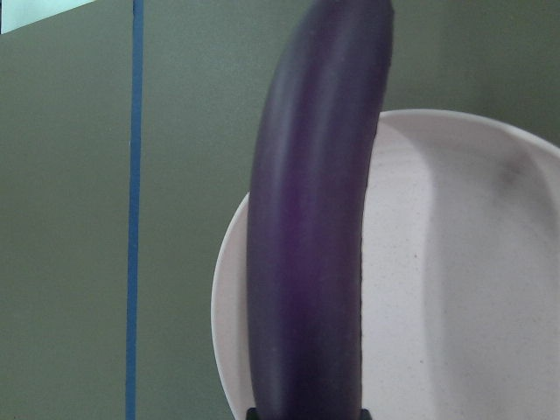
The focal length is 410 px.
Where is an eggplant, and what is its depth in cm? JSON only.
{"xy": [318, 129], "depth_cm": 11.8}
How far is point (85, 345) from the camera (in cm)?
32.6
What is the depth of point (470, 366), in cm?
18.6
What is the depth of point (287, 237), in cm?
11.8
